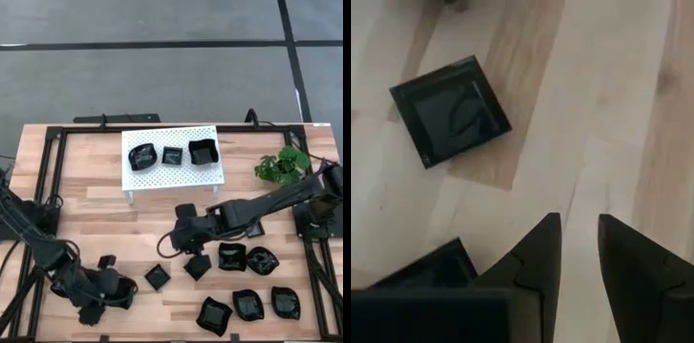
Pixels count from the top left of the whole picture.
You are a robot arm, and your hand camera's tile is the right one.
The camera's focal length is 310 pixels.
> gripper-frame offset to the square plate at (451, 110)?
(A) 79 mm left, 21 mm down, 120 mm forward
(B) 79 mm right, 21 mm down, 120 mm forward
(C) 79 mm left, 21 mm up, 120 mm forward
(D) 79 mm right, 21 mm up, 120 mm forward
(C)
